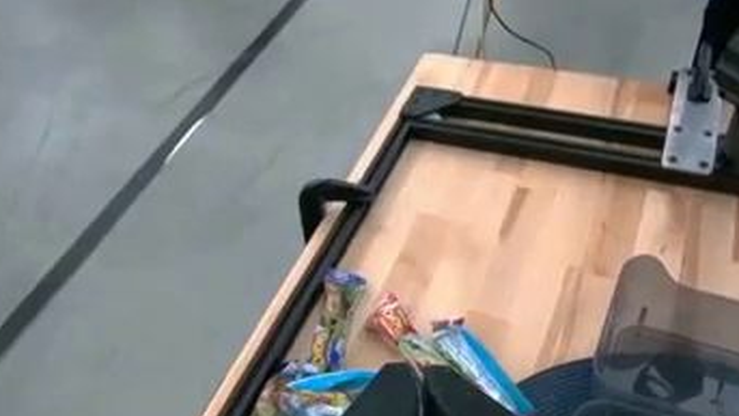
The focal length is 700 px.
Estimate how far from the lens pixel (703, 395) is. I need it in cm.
about 55 centimeters
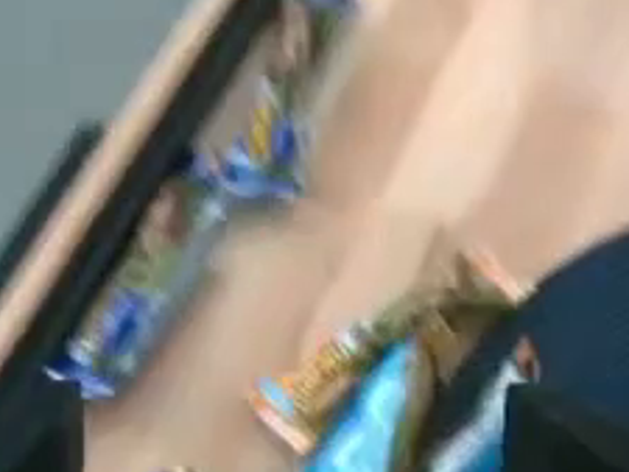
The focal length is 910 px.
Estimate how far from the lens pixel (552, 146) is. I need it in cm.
about 46 centimeters
